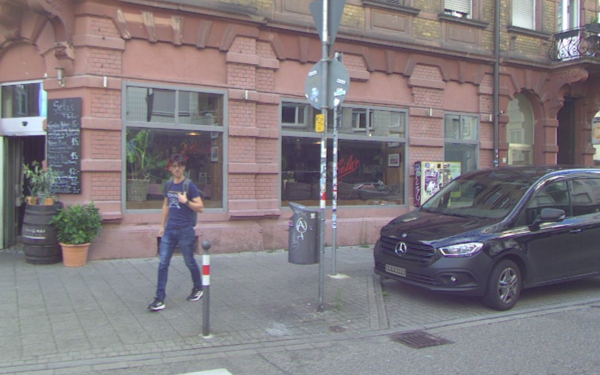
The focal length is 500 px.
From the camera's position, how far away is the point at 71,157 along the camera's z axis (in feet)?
26.8

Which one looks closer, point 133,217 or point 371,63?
point 133,217

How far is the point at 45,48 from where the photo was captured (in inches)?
328

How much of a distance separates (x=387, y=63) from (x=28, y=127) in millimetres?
7972

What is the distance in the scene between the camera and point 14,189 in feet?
31.3

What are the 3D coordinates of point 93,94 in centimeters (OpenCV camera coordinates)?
(-358, -155, 830)

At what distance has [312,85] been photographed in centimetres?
618

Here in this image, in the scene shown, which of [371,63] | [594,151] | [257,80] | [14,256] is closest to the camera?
[14,256]

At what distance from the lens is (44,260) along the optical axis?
25.0 feet

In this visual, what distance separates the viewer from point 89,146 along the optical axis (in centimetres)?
826

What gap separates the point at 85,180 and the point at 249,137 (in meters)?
3.29

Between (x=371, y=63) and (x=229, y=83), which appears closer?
(x=229, y=83)

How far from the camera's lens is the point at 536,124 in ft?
49.2

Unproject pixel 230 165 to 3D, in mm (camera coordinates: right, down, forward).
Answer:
(-1375, -421, 9709)

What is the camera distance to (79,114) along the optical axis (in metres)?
8.19

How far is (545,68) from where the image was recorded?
1487 centimetres

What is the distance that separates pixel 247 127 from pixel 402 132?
4277mm

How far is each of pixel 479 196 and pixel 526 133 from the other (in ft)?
24.9

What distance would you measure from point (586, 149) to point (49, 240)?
15151 mm

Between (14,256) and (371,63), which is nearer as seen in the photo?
(14,256)

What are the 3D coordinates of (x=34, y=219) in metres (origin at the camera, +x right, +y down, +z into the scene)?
(-4.25, 0.50, 7.58)

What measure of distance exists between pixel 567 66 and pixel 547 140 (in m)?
1.98

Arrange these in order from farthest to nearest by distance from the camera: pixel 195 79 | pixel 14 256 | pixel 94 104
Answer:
pixel 195 79 > pixel 94 104 > pixel 14 256
